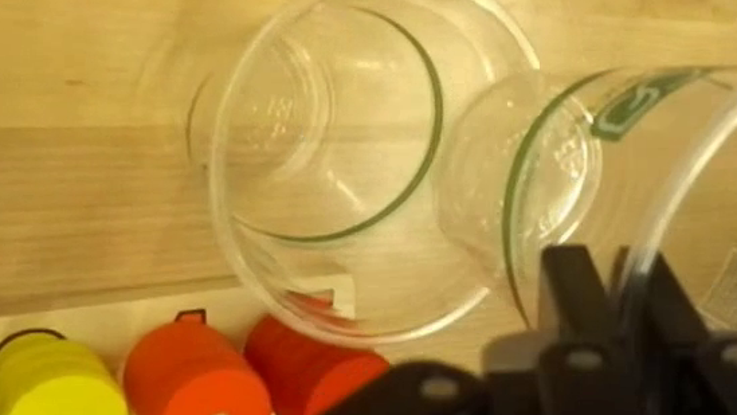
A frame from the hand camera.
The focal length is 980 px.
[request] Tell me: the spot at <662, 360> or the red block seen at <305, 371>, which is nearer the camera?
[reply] The spot at <662, 360>.
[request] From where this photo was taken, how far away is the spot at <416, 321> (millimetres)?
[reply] Approx. 392 millimetres.
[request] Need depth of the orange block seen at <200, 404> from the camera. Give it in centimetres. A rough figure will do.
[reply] Approx. 30 centimetres.
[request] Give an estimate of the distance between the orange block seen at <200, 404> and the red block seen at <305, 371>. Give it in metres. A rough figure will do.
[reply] Approx. 0.03 metres.
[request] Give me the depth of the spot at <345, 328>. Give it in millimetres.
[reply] Approx. 355 millimetres.
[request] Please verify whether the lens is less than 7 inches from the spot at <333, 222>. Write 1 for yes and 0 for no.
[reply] 0
